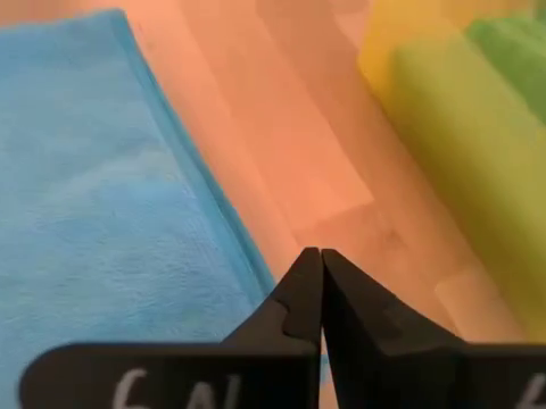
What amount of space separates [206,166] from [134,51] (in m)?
0.082

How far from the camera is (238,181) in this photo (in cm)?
17.8

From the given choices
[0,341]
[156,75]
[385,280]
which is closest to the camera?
[0,341]

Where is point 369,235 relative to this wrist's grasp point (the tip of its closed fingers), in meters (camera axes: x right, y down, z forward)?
(0.030, -0.003, 0.064)

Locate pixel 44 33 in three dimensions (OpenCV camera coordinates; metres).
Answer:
(-0.124, -0.093, 0.205)

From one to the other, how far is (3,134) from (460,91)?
21.2cm

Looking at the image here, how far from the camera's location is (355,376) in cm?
6.7

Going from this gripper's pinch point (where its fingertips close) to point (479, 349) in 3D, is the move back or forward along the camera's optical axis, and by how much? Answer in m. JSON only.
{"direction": "back", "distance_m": 0.075}

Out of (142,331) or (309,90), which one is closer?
(142,331)

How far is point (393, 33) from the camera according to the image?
19.2cm

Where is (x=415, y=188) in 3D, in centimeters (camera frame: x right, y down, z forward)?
(7.5, -0.9, 19.0)

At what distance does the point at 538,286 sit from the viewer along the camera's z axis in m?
0.153

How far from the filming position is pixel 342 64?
22.9 centimetres

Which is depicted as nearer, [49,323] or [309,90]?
[49,323]

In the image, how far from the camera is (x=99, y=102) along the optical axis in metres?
0.187

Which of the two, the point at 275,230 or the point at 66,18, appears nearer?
the point at 275,230

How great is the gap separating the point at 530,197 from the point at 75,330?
18.6cm

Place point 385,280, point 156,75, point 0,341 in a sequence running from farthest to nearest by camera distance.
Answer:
1. point 156,75
2. point 385,280
3. point 0,341

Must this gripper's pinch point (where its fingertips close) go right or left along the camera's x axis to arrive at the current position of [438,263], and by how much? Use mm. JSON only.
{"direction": "right", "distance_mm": 63}

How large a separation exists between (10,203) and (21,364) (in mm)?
65

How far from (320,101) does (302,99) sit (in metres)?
0.011

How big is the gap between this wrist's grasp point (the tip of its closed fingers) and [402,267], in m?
0.074

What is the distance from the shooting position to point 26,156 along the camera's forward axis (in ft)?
0.549

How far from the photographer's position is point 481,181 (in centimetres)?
16.6

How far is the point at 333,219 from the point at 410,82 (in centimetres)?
8.5

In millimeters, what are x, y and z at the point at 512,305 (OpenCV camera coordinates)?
(111, 47, 164)

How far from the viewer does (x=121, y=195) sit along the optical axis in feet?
0.542
